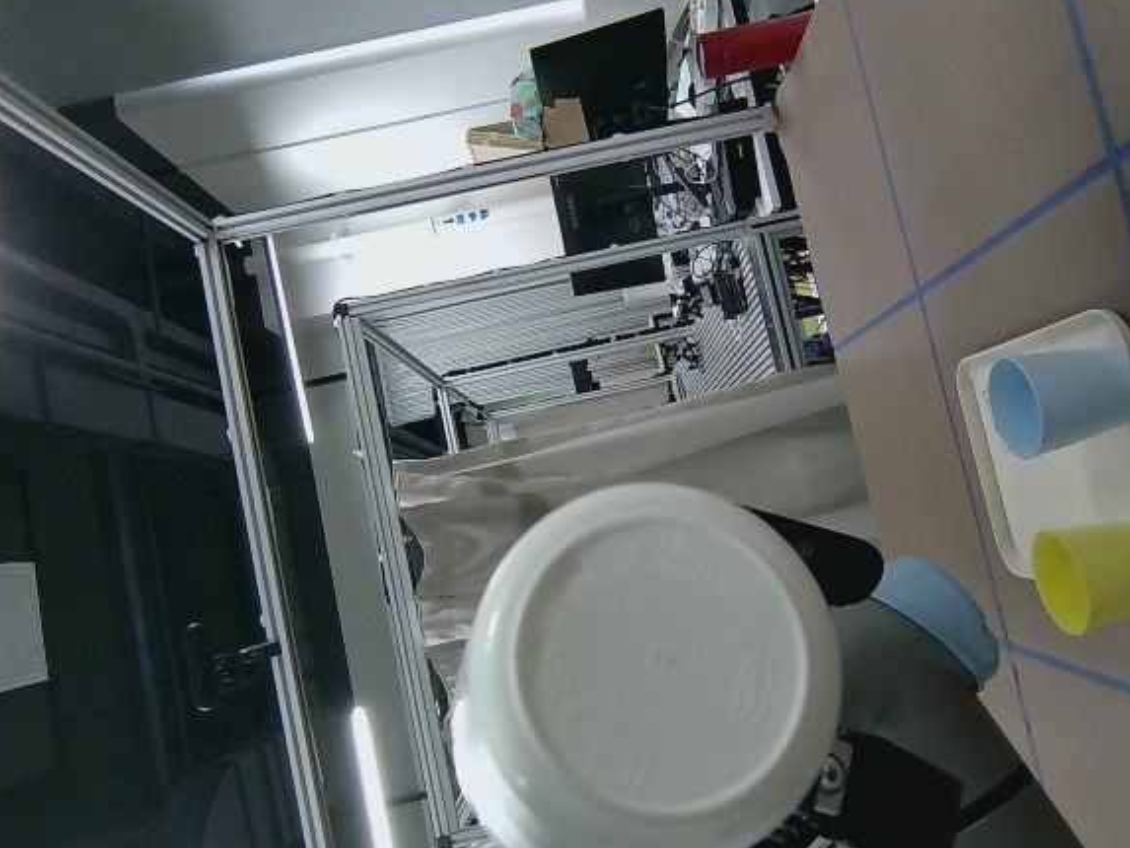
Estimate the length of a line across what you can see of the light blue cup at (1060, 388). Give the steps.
Real size ≈ 6.5 cm
Edges: (1055, 353), (1070, 443)
Size in the image = √((1070 - 1055)² + (443 - 353)²) = 91 px
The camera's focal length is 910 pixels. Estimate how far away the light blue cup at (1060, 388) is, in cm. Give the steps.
Depth = focal length · real size / size in the image = 910 · 6.5 / 91 = 65.0 cm
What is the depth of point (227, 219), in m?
1.419
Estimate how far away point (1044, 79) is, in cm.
68.6
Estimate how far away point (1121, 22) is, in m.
0.585
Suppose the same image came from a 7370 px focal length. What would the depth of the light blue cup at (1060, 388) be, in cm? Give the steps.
Depth = focal length · real size / size in the image = 7370 · 6.5 / 91 = 526.4 cm
